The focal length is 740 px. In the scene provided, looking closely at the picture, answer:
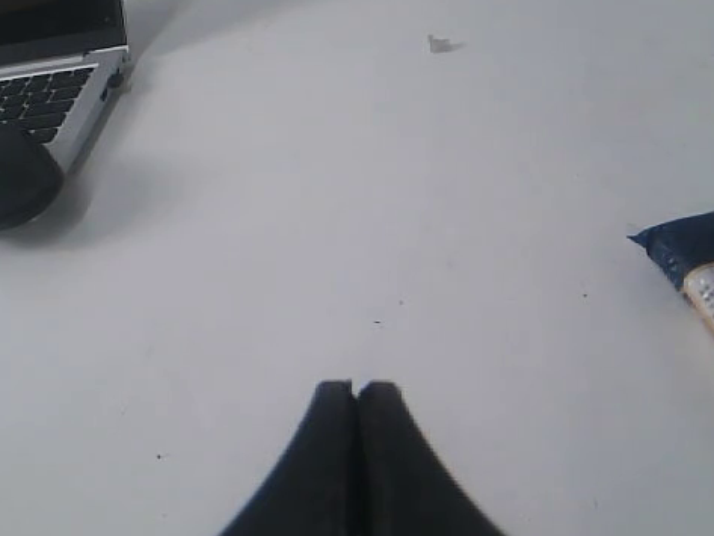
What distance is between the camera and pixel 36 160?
41.7 centimetres

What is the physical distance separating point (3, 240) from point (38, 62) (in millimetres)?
205

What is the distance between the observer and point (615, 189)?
37.3cm

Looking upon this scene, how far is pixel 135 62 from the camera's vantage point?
59.8 cm

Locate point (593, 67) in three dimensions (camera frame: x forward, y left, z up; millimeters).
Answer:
(470, -150, 127)

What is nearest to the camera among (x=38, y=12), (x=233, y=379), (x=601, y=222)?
(x=233, y=379)

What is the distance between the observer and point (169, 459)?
29.0 cm

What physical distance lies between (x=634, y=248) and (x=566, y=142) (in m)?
0.094

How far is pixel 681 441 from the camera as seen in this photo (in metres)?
0.262

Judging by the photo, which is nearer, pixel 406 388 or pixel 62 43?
pixel 406 388

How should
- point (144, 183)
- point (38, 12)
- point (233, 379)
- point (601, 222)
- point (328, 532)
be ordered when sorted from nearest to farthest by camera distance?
point (328, 532) → point (233, 379) → point (601, 222) → point (144, 183) → point (38, 12)

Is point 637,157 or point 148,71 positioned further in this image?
point 148,71

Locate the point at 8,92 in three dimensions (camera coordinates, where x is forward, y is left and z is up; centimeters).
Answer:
(53.3, 25.2, 12.7)

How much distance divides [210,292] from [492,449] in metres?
0.159

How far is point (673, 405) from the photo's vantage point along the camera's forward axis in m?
0.273

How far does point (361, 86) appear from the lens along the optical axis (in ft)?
1.641

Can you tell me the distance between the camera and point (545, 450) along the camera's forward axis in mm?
267

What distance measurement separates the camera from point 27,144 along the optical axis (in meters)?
0.418

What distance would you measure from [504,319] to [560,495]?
0.084 m

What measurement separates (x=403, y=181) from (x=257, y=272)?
3.88 inches

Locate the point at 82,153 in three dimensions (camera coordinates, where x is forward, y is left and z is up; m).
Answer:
(0.492, 0.183, 0.077)

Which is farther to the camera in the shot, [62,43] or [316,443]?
[62,43]
